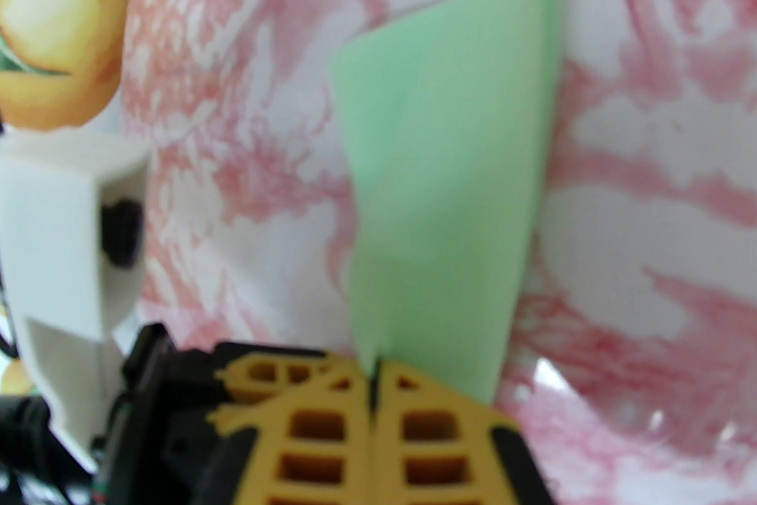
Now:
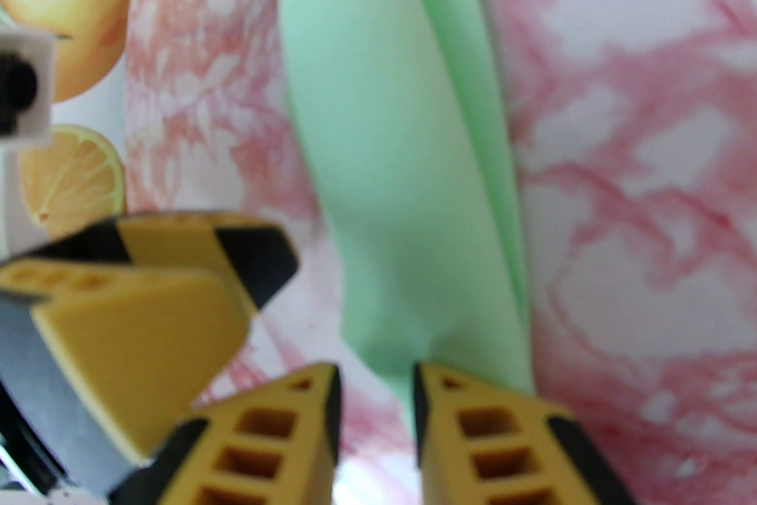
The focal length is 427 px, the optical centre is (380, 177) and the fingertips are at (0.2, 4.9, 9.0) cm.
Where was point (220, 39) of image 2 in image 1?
[202, 86]
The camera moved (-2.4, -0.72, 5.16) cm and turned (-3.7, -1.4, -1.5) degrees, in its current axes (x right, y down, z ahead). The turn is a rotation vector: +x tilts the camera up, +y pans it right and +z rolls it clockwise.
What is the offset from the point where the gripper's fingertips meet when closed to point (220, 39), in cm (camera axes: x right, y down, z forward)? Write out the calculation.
Same point in image 1: (202, 86)
Lens distortion: too large to triangulate
Estimated depth ≈ 18.1 cm
Right of the camera ≈ -7.5 cm
Down from the camera ≈ -6.5 cm
From the fingertips = (right, down, depth) - fingertips = (-7.5, -6.5, 18.1) - (0.2, 4.9, 9.0) = (-7.7, -11.4, 9.1) cm
Would the fingertips close on that exact spot? no
